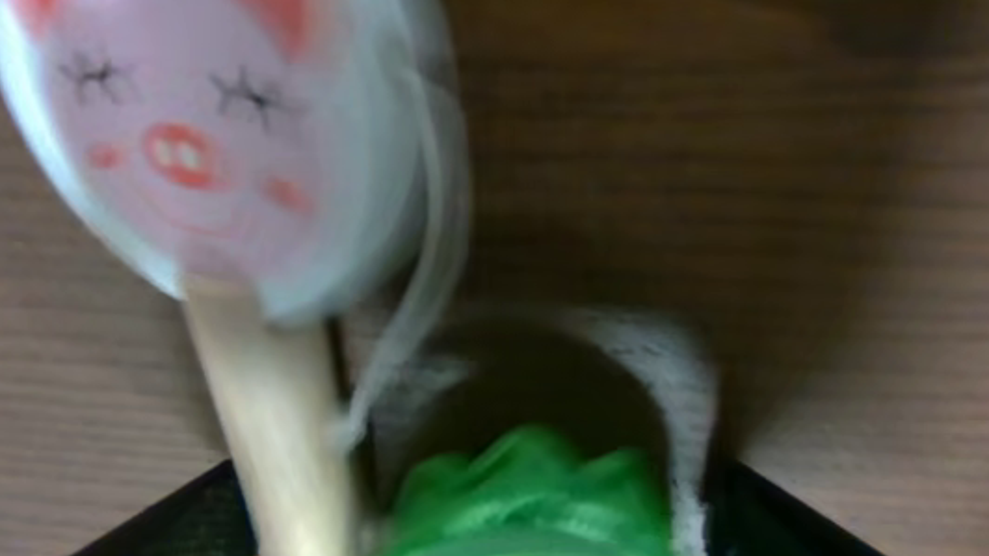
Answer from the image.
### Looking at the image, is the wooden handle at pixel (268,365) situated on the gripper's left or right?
Left

